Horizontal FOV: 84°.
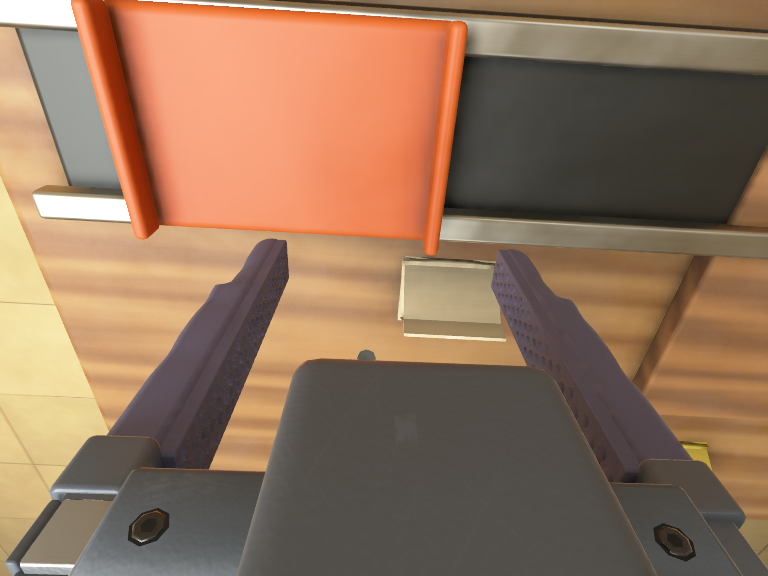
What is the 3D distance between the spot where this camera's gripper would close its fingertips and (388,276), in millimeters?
108

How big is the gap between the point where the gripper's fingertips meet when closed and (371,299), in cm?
11.9

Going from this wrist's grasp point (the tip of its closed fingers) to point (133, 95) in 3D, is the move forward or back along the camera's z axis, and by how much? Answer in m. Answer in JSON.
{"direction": "forward", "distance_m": 0.021}

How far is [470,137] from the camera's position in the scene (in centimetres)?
21.8

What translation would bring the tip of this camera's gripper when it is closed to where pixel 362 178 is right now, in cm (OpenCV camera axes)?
(-1.4, -4.4, 3.9)

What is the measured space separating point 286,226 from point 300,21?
9.2 cm

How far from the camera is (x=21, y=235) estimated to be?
1061 millimetres

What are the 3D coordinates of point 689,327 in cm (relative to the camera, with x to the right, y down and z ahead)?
(19.7, 2.5, 27.5)

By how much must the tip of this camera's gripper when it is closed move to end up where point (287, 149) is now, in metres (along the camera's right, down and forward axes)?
(-0.048, -0.056, 0.033)

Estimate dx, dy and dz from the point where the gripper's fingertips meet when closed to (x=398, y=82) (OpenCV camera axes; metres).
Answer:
(0.003, -0.080, 0.017)

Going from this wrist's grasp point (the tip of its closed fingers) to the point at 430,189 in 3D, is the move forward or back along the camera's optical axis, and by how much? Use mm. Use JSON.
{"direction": "forward", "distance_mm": 30}

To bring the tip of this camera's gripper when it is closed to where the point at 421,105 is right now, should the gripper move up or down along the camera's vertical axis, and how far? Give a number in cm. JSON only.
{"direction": "up", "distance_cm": 7.2}

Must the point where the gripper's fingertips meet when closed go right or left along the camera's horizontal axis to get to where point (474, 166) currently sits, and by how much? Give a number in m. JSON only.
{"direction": "right", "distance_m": 0.045}

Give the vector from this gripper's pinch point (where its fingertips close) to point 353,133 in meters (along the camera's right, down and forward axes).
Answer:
(-0.017, -0.062, 0.028)

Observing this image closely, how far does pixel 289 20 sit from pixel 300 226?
0.298 ft

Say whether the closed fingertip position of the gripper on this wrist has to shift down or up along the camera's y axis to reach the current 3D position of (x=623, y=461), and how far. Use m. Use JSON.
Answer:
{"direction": "down", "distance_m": 0.042}

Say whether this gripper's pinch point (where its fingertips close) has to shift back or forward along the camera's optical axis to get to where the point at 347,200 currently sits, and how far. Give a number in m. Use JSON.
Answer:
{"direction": "forward", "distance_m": 0.045}

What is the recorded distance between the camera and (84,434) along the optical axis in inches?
57.26

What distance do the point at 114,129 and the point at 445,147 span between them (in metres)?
0.142

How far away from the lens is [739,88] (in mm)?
205
